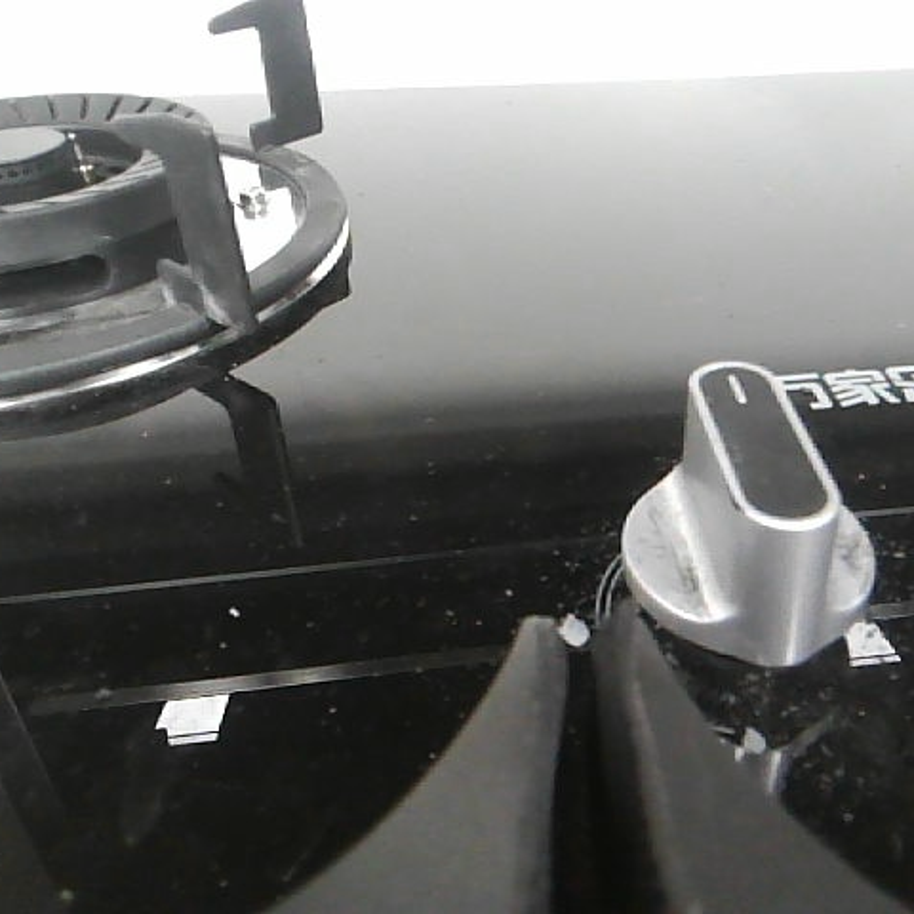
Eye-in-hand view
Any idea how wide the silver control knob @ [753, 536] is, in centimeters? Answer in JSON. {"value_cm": 3.8}
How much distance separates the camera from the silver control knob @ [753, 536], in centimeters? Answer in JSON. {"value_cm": 13.4}
